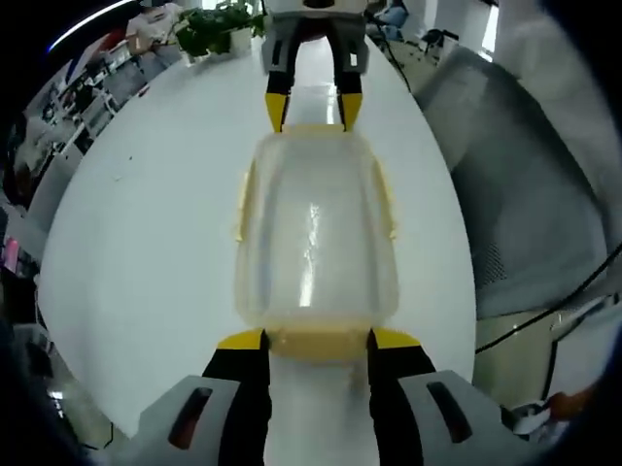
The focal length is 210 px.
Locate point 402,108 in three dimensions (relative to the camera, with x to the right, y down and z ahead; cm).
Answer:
(15.9, -23.0, 30.4)

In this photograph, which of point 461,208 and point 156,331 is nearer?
point 156,331

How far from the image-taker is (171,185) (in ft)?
0.785

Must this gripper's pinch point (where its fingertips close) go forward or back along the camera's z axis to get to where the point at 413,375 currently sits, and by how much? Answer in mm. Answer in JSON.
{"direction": "back", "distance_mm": 67}

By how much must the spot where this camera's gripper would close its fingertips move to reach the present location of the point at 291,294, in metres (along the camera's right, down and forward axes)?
(-0.018, 0.000, 0.040)

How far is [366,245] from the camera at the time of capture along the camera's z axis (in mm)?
181

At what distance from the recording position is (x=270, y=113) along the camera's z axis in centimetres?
17.2

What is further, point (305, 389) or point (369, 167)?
point (369, 167)

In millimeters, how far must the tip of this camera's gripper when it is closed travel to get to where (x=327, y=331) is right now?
18

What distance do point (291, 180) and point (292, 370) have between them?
0.183 metres

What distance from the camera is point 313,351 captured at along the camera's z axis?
0.353 ft

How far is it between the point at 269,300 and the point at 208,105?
1.371 ft

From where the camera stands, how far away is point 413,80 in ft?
1.112

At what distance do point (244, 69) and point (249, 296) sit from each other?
59.5 cm

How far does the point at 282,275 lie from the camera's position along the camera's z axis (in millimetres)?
171

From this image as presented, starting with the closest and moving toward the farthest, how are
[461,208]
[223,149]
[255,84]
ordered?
[461,208], [223,149], [255,84]

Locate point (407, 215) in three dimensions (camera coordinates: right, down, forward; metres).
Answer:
(0.100, -0.020, 0.210)

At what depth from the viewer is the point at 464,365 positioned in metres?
0.138

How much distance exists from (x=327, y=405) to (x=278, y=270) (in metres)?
0.133

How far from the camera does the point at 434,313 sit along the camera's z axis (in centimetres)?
16.6

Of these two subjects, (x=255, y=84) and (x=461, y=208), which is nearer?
(x=461, y=208)

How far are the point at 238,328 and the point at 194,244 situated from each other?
0.105 metres

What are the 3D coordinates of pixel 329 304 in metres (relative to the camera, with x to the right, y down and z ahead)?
(0.011, 0.058, 0.161)

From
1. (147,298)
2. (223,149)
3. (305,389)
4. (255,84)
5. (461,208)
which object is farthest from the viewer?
(255,84)

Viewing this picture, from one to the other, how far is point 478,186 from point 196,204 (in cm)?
37.7

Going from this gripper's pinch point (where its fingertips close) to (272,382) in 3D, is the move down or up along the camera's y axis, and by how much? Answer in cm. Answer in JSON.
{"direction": "down", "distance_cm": 8.2}

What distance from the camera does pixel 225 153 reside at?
0.845 ft
